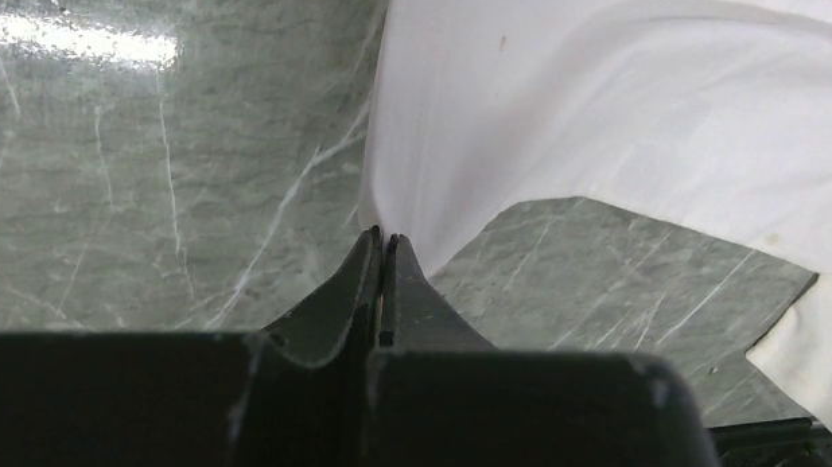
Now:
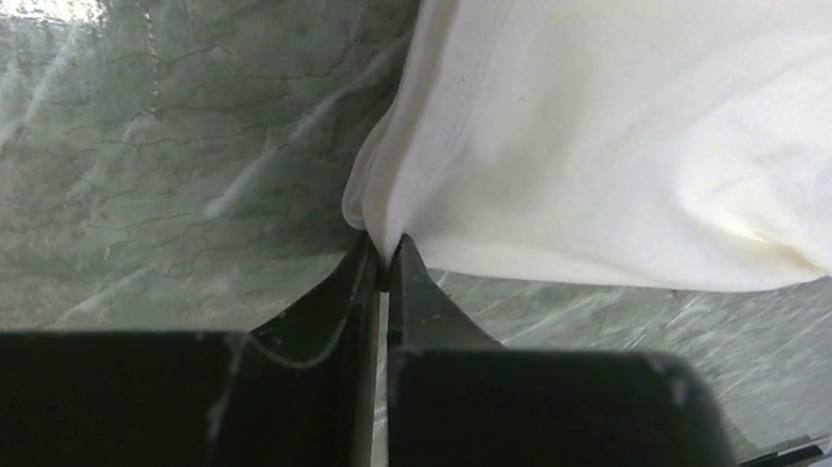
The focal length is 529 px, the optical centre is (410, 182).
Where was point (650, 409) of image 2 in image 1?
on the gripper
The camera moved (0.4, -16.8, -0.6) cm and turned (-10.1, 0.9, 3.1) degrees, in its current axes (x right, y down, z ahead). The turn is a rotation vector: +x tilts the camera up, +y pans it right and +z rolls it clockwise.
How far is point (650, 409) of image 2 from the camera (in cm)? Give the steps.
Same point in image 1: it moves with the camera, so can't triangulate
Depth ≈ 3.1 cm
